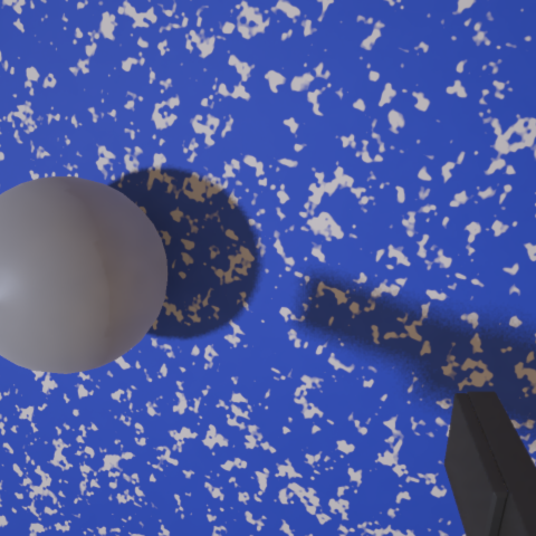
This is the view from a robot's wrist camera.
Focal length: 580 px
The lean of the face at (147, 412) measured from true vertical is 90 degrees.
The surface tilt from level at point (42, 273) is 30 degrees.
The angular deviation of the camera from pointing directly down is 23 degrees.
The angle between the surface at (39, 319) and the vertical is 67 degrees.
